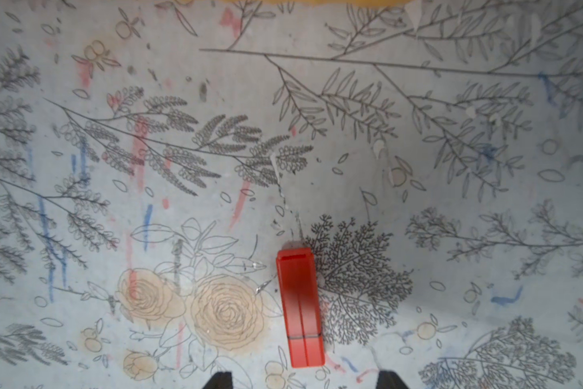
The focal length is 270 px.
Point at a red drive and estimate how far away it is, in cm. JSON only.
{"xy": [296, 265], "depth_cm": 11.9}
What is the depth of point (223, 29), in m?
0.11
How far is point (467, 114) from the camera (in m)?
0.11
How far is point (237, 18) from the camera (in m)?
0.10
